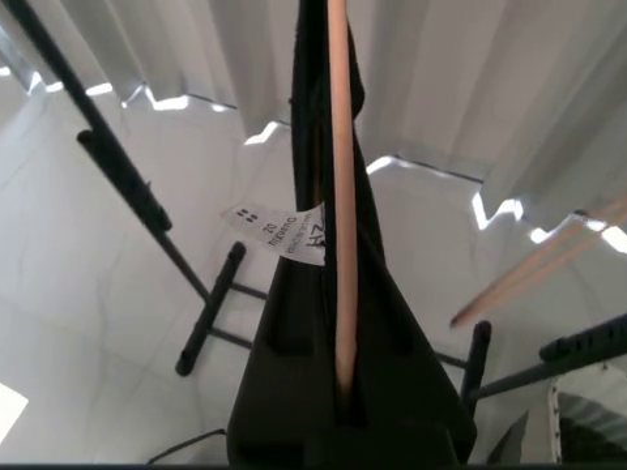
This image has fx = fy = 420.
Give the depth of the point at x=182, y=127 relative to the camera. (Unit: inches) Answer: Depth: 58.1 inches.
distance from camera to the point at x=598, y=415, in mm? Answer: I'd estimate 823 millimeters.
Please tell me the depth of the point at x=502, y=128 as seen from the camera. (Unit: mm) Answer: Depth: 1138 millimeters.
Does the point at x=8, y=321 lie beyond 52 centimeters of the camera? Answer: yes
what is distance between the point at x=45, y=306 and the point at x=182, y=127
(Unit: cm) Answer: Roughly 73.1 centimeters in a straight line.
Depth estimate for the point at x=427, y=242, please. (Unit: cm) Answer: Approximately 127.0 centimeters.
